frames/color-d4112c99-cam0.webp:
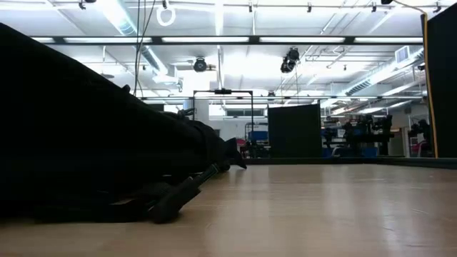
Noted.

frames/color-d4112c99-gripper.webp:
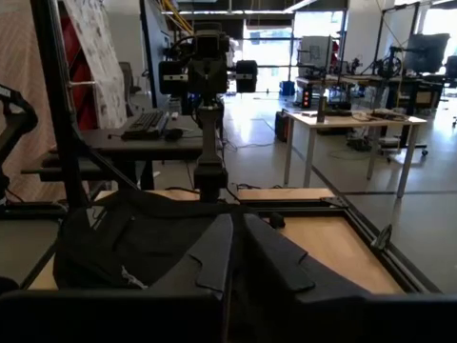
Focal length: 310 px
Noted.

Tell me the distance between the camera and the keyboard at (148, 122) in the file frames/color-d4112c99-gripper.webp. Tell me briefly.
About 1.16 m from the camera.
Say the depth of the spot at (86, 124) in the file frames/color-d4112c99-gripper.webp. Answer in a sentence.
That's 2.03 m.
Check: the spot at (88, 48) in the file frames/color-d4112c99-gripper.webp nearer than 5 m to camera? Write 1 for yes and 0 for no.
1
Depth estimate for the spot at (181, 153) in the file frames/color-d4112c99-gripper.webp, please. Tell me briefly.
Roughly 1.07 m from the viewpoint.
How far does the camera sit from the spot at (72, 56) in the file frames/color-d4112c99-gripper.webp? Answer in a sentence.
It's about 2.04 m away.
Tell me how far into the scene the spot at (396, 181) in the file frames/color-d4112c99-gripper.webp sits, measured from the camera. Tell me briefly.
Estimated at 3.63 m.
